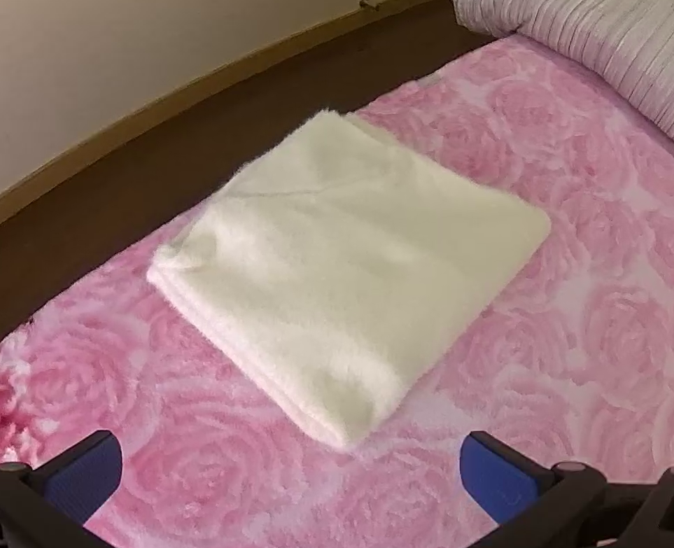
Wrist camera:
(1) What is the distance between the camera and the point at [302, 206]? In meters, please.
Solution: I'd say 0.417 meters.
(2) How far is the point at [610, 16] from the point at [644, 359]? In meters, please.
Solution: Around 0.512 meters.
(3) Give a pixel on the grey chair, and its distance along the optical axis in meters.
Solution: I can't tell, because I don't see any grey chair.
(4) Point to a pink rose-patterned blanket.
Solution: [617, 367]
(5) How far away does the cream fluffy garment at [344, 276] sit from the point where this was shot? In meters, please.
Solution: Its depth is about 0.391 meters.
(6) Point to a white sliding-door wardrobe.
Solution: There isn't a white sliding-door wardrobe in this view.
